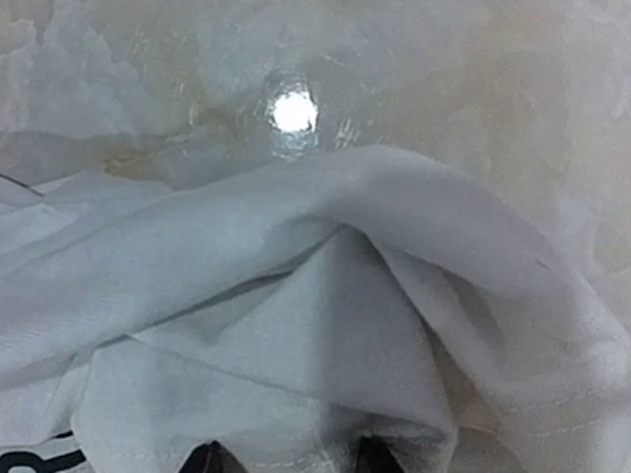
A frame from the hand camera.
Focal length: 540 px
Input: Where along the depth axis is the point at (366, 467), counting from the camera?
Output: around 8.7 cm
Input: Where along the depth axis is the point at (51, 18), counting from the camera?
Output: around 15.5 cm
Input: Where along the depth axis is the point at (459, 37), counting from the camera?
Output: around 14.5 cm
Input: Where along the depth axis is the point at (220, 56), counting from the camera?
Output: around 15.1 cm
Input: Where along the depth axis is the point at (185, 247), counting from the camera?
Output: around 11.7 cm
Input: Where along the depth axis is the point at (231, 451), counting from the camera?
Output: around 10.7 cm
